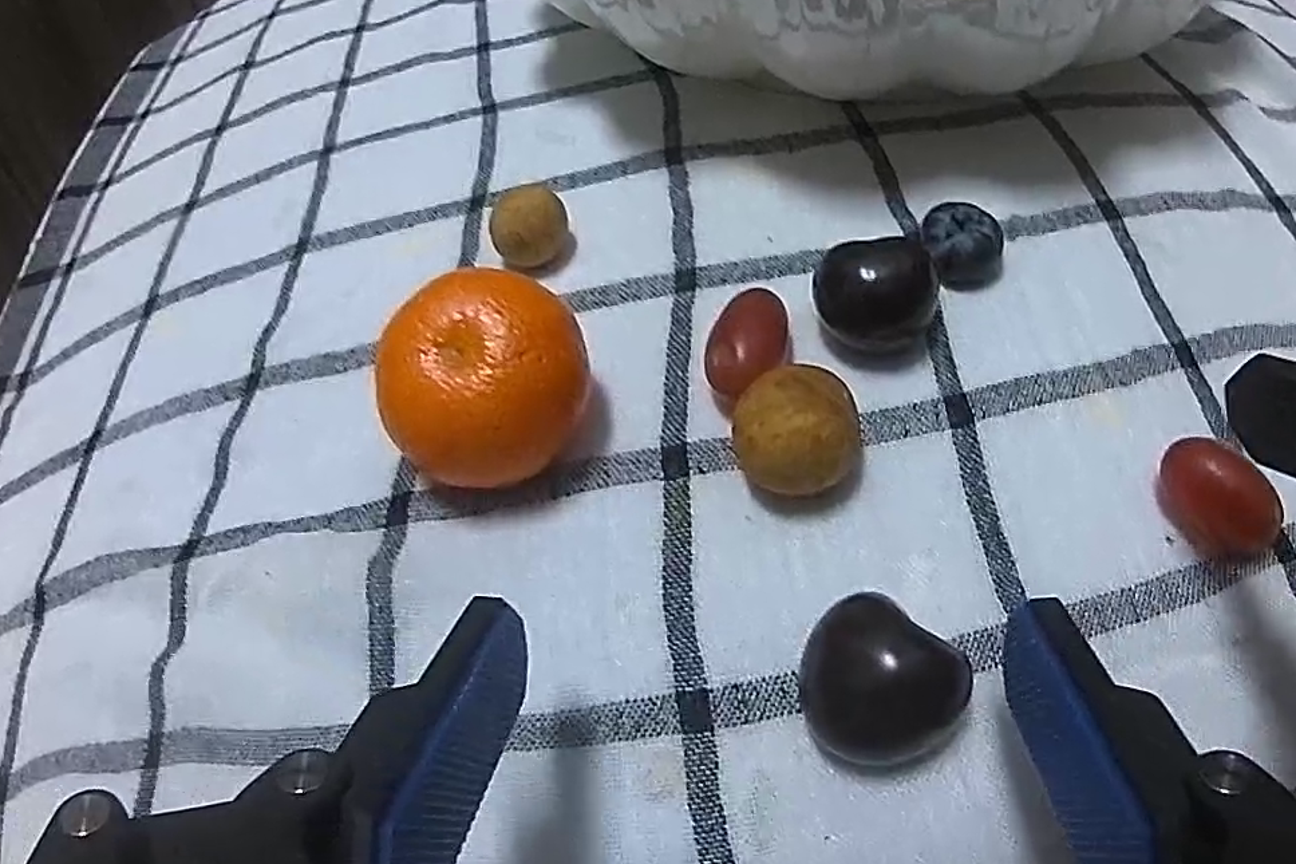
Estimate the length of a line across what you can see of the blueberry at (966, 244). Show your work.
True size: about 2.3 cm
Edge pixels: (948, 201), (983, 285)
Apparent size = sqrt((983 - 948)^2 + (285 - 201)^2) = 91 px
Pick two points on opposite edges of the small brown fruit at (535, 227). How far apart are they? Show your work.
True size: about 2.2 cm
Edge pixels: (490, 239), (569, 219)
Apparent size = sqrt((569 - 490)^2 + (239 - 219)^2) = 81 px
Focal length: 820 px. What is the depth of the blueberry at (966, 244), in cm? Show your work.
Distance = focal length * true size / apparent size = 820 * 2.3 / 91 = 20.7 cm
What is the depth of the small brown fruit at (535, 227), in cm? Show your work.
Distance = focal length * true size / apparent size = 820 * 2.2 / 81 = 22.3 cm
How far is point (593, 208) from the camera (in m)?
0.23
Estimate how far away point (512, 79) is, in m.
0.28
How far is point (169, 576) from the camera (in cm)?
16.0
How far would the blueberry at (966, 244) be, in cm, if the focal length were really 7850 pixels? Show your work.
Distance = focal length * true size / apparent size = 7850 * 2.3 / 91 = 198.4 cm
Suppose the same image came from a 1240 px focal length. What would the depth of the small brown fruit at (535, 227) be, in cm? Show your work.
Distance = focal length * true size / apparent size = 1240 * 2.2 / 81 = 33.7 cm
